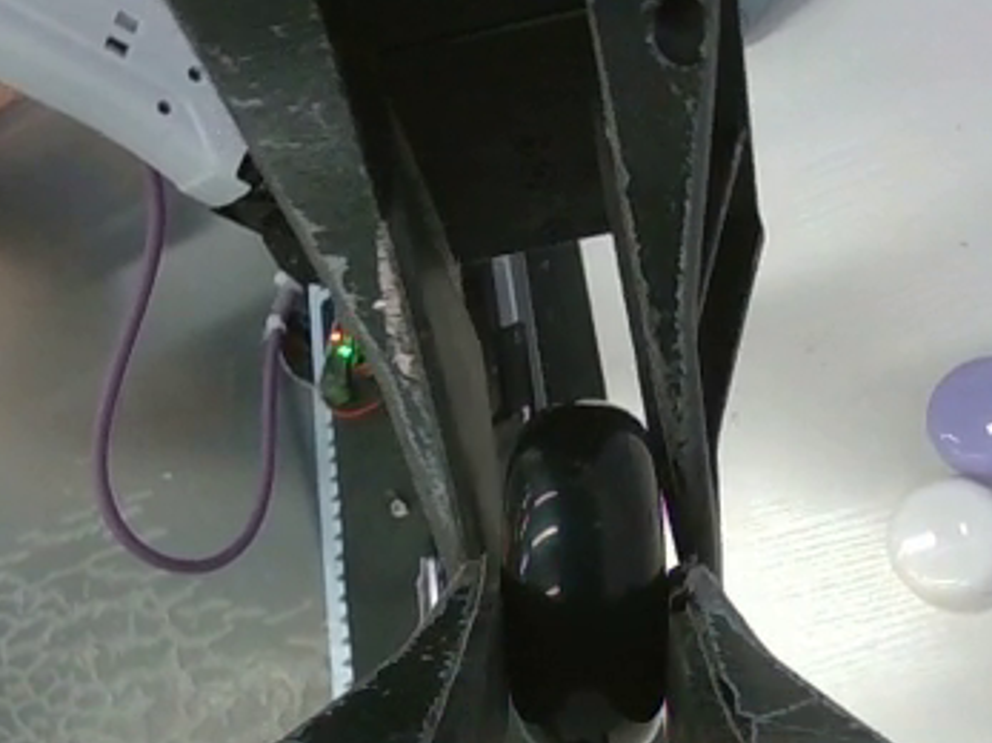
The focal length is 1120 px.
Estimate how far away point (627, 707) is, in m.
0.133
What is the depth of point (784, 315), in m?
0.505
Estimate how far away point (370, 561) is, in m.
0.558
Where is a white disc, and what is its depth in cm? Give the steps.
Location: (953, 541)
Endpoints: (954, 481), (954, 607)
Size in pixels = 607 − 481 = 126 px
Real size ≈ 4.8 cm
Depth = focal length × real size / size in pixels = 1120 × 4.8 / 126 = 42.7 cm
